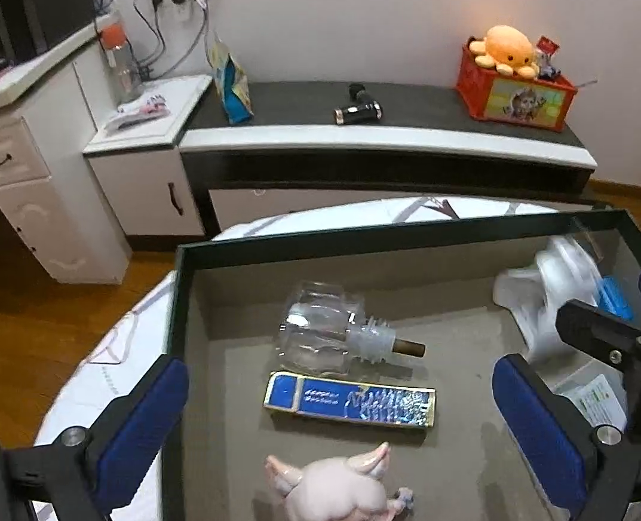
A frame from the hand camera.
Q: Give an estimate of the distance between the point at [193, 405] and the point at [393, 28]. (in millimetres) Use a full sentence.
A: The actual distance between the point at [193, 405] and the point at [393, 28] is close to 1110 millimetres.
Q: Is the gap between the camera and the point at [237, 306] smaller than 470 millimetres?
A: Yes
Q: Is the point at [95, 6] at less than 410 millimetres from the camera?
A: No
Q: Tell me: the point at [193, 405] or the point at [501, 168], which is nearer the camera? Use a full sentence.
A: Between the point at [193, 405] and the point at [501, 168], the lens is nearest to the point at [193, 405].
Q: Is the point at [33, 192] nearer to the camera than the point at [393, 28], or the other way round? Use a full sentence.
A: In the depth comparison of the point at [393, 28] and the point at [33, 192], the closer one is the point at [33, 192].
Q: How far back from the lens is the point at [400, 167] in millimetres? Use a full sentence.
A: The point at [400, 167] is at a depth of 906 millimetres.
